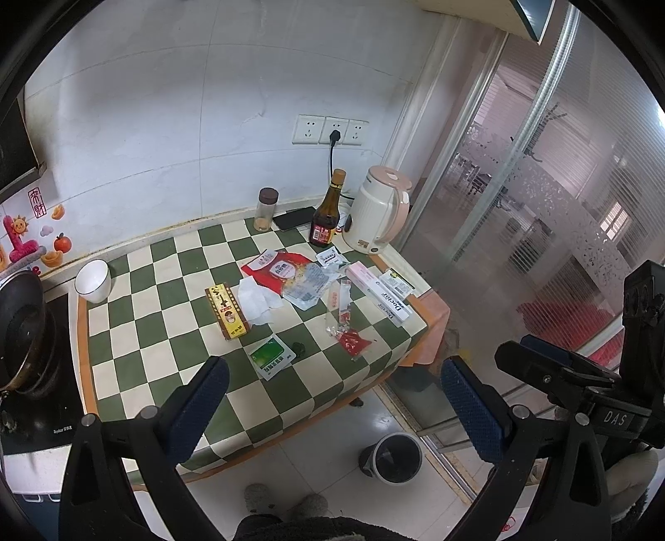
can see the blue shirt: NO
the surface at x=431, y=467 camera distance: 109.4 centimetres
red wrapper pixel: x=353, y=341
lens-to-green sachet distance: 46.8 centimetres
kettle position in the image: x=376, y=216
